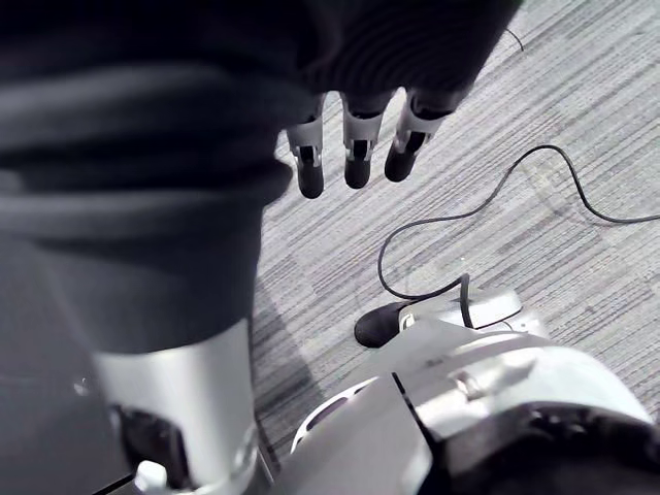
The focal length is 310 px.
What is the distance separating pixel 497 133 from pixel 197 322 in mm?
693

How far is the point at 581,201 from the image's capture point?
55.5 cm

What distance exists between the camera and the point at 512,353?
9.5cm

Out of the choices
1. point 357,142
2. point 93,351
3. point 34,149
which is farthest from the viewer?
point 357,142

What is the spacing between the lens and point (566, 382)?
0.080m

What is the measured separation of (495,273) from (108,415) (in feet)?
1.966

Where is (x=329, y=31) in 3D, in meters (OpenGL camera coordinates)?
(0.002, 0.055, -0.076)

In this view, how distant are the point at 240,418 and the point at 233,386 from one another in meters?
0.015

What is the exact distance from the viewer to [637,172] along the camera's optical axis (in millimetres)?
534

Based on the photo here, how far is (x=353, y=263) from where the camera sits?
0.651m

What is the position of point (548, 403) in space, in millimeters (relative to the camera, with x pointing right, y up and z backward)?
(55, -35, -75)

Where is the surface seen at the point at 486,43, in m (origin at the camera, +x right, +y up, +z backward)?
(0.047, 0.061, -0.089)

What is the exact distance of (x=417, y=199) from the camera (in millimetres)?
636

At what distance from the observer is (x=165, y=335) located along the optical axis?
3.58 inches

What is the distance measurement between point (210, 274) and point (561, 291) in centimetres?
64.4

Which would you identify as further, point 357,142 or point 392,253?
point 392,253

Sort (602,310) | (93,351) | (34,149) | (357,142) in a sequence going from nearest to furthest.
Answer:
(34,149), (93,351), (357,142), (602,310)

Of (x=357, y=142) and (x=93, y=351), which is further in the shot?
(x=357, y=142)

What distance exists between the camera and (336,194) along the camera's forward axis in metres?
0.685

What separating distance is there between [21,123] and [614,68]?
845 mm

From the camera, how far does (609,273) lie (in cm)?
52.8

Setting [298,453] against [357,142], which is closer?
[298,453]

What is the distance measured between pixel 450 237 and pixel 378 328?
0.741ft
